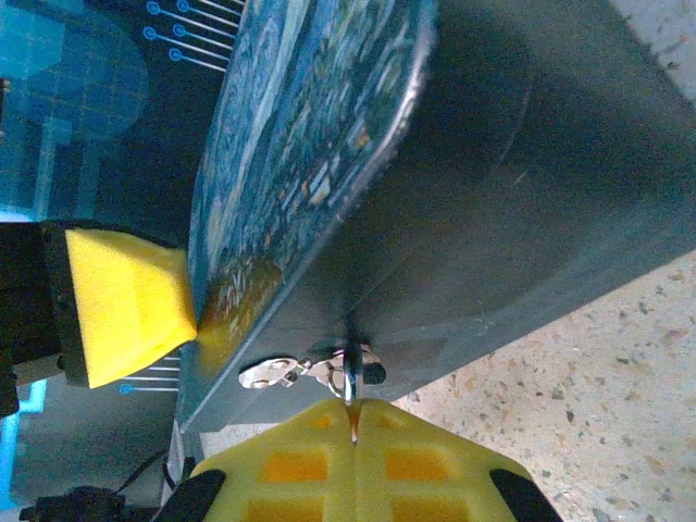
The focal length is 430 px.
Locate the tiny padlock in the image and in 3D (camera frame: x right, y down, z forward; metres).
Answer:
[370,373], at (0.005, 0.026, 0.103)

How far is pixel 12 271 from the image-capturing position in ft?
0.496

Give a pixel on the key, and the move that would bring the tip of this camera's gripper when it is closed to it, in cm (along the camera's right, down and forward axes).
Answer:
[351,383], offset (-0.1, -0.8, 0.2)

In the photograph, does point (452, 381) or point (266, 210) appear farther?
point (452, 381)

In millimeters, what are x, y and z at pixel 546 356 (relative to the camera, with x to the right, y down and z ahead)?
(51, 24, 110)

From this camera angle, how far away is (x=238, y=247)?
4.21 inches

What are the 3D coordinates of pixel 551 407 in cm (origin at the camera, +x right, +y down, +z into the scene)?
(5.1, 3.6, 10.6)

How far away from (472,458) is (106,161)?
71.7 centimetres

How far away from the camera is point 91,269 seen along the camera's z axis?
0.479 feet

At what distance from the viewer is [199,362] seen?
0.432 feet

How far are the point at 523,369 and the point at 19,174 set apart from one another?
723mm

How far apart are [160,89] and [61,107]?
138 millimetres

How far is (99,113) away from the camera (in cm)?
62.6

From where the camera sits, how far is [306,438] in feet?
0.242

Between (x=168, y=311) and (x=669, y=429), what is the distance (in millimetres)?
129

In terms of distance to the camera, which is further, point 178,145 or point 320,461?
point 178,145

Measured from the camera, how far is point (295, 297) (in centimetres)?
7.3

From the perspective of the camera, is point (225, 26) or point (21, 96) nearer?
point (21, 96)

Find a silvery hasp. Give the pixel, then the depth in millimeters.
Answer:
[266,373], 100 millimeters

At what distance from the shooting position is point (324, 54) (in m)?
0.070
